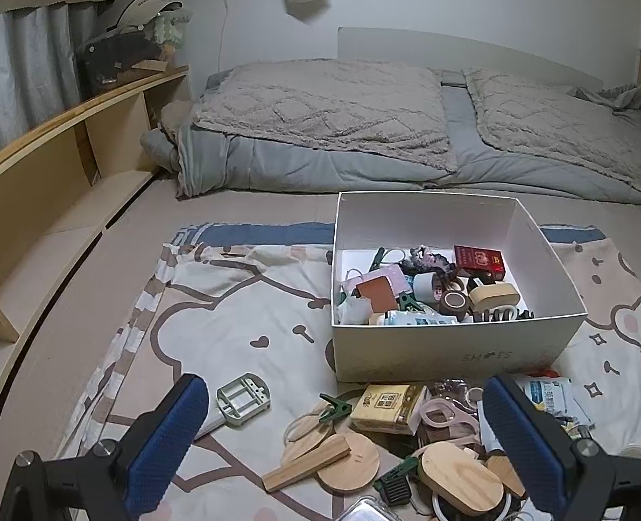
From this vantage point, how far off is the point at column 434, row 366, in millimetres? ~358 millimetres
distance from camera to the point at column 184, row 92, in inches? ~42.9 inches
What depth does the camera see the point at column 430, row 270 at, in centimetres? ~46.4 centimetres
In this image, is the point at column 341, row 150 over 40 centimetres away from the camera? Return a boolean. true
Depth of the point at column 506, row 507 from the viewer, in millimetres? ~211 millimetres
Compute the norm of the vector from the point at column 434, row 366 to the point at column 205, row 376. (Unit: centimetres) ~28.4 centimetres
